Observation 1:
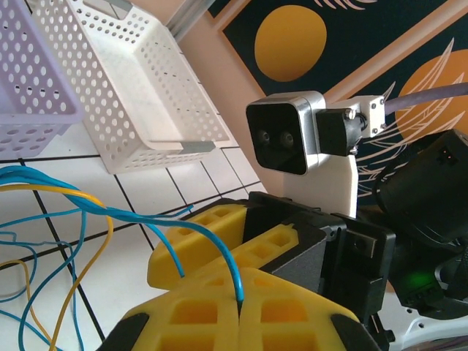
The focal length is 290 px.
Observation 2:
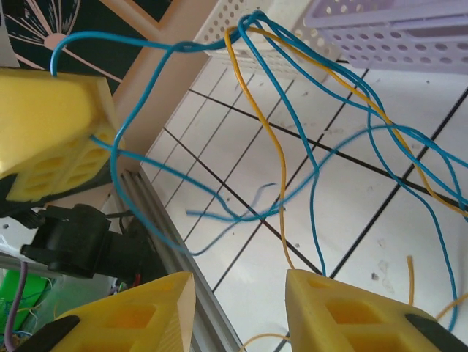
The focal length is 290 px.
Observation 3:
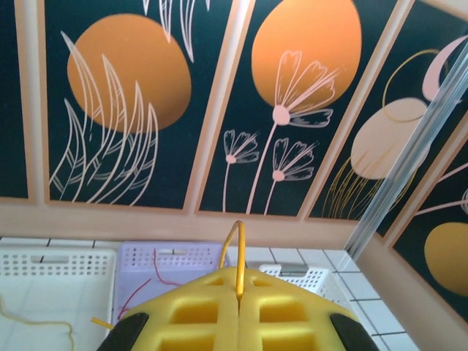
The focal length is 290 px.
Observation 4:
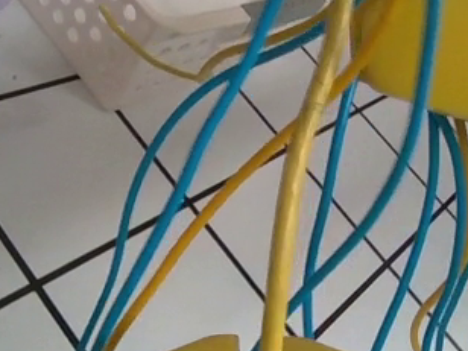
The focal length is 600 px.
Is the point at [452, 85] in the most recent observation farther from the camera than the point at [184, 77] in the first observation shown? No.
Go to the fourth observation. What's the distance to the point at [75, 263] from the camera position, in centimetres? 28.6
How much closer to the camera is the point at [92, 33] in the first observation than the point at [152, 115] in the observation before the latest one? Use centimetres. 13.0
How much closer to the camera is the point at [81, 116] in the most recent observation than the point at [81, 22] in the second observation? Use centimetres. 22.4
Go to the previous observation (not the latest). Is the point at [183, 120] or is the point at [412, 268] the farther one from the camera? point at [412, 268]
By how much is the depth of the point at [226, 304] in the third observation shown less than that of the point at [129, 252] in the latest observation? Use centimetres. 23.4
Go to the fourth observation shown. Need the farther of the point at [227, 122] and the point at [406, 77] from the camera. point at [227, 122]
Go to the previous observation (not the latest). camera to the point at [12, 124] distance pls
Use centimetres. 55.3
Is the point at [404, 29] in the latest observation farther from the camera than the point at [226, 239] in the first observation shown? No.
